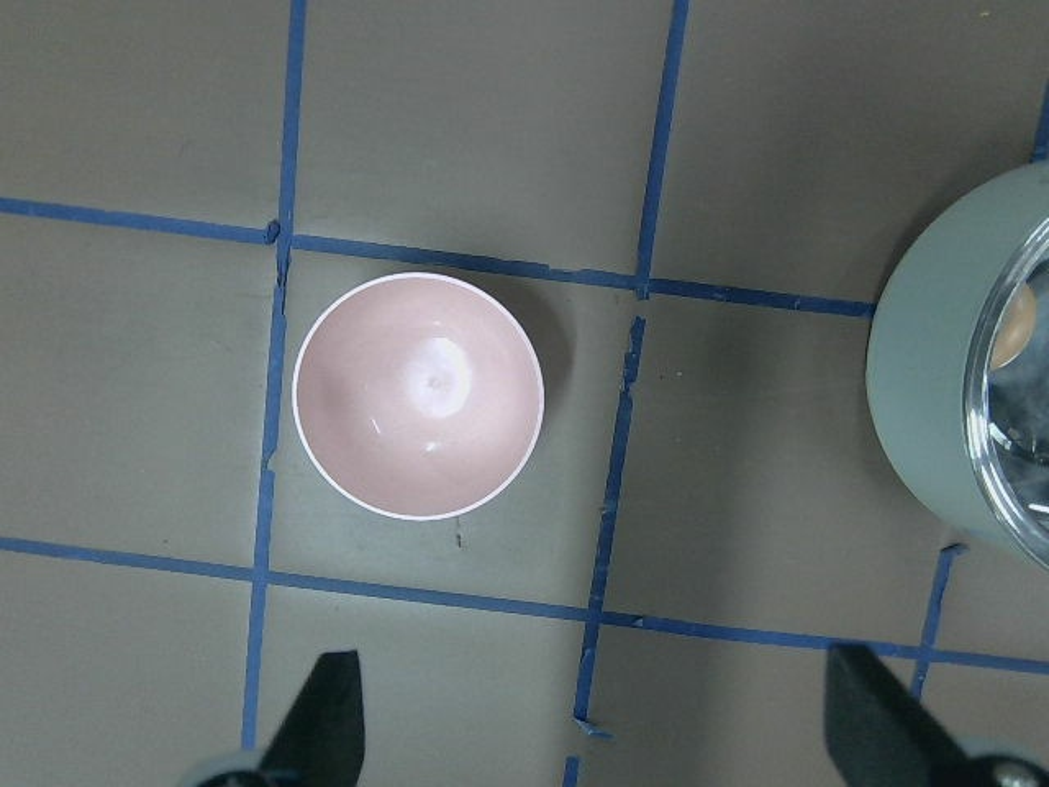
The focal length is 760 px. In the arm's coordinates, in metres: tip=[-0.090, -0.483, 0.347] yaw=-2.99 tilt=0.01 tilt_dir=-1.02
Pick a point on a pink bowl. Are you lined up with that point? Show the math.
Pink bowl: at (417, 384)
Spot straight below the gripper: (554, 427)
Error right in the image ≈ -0.091 m
Error up in the image ≈ 0.032 m
Image right, in the arm's axes = (cos(yaw), sin(yaw)) = (cos(-2.99), sin(-2.99)) = (-0.989, -0.151)
Image up, in the arm's axes = (-sin(yaw), cos(yaw)) = (0.151, -0.989)
Move = error right * image right + error up * image up = -0.091 * (-0.989, -0.151) + 0.032 * (0.151, -0.989) = (0.095, -0.018) m
Goal = tip + move = (-0.090, -0.483) + (0.095, -0.018) = (0.005, -0.501) m
Length of the move = sqrt(0.095^2 + (-0.018)^2) = 0.097 m
Lined up (within 0.02 m)? 0.097 >= 0.02, so no
